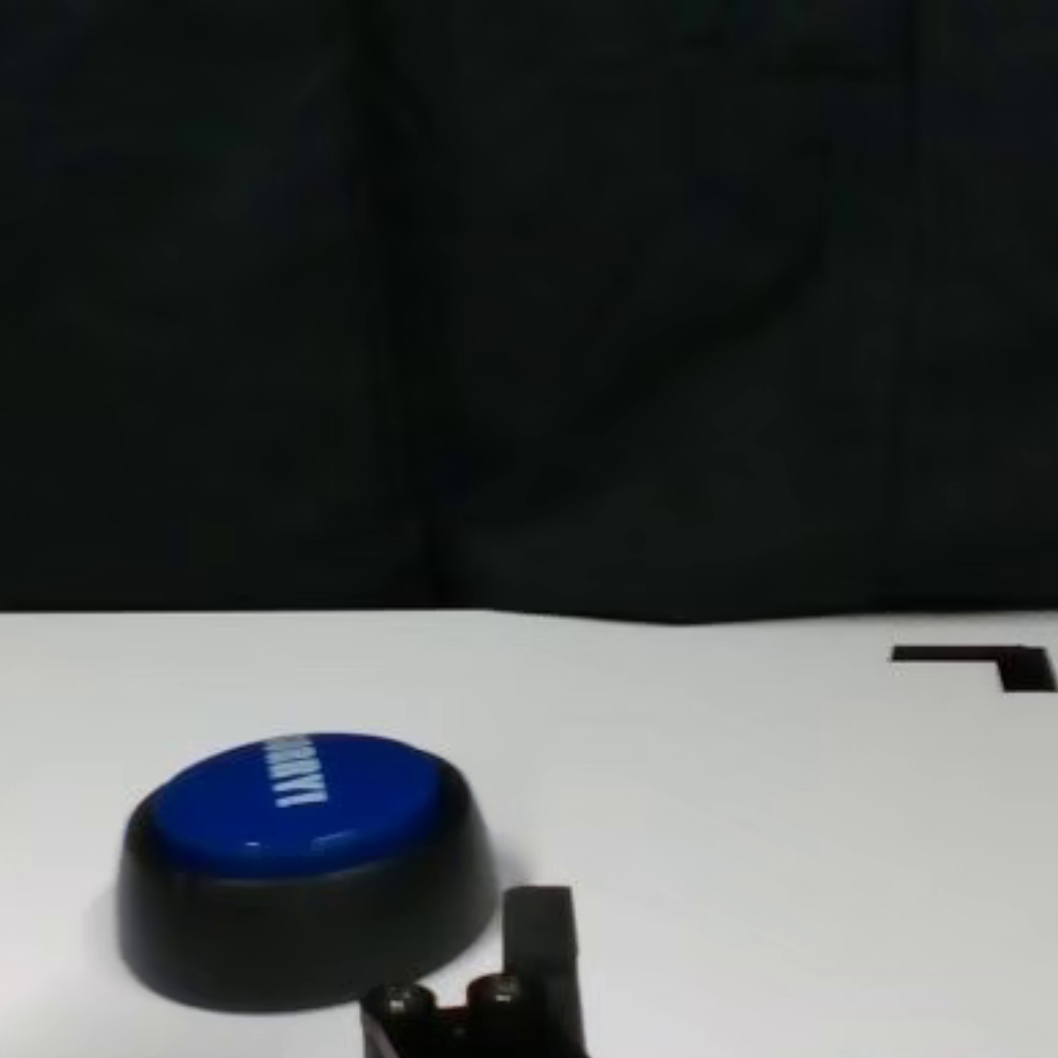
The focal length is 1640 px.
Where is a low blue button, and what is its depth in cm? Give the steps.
Location: (287, 805)
Edges: (151, 817), (442, 795)
Span in pixels = sqrt((442 - 151)^2 + (817 - 795)^2) = 292 px
True span ≈ 6.4 cm
Depth = focal length * true span / span in pixels = 1640 * 6.4 / 292 = 35.9 cm
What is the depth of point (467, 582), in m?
0.608
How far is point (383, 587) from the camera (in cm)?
62.5
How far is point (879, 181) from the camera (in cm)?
50.4
